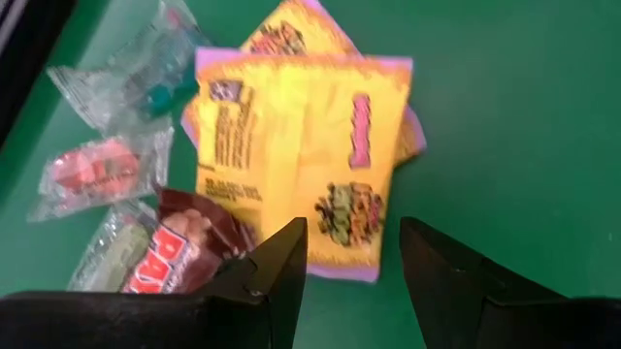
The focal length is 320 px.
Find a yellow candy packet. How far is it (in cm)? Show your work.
Location: (298, 142)
Edges: (200, 140), (391, 172)
Size in the image = sqrt((391 - 200)^2 + (172 - 140)^2) = 194 px
Actual size: about 7.6 cm
Depth = focal length * actual size / size in the image = 320 * 7.6 / 194 = 12.5 cm
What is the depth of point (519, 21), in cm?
11.7
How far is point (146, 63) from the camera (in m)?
0.141
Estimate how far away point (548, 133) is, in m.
0.111
